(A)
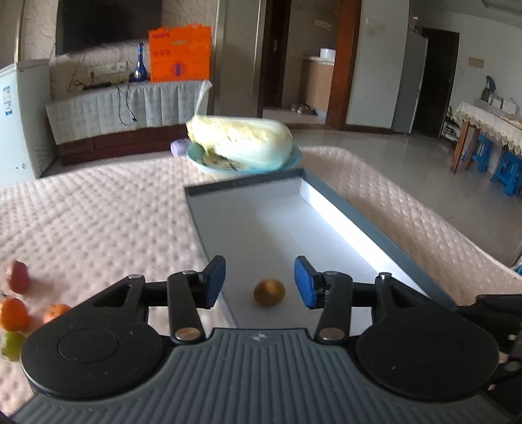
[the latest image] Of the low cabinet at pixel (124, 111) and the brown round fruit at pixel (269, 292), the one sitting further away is the low cabinet.
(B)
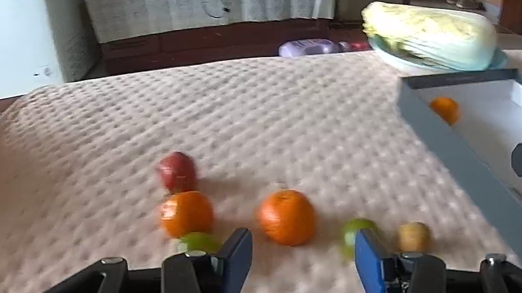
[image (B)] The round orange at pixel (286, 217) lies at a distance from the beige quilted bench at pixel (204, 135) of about 6.8 inches.
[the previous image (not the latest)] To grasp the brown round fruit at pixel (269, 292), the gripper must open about 1.1 inches.
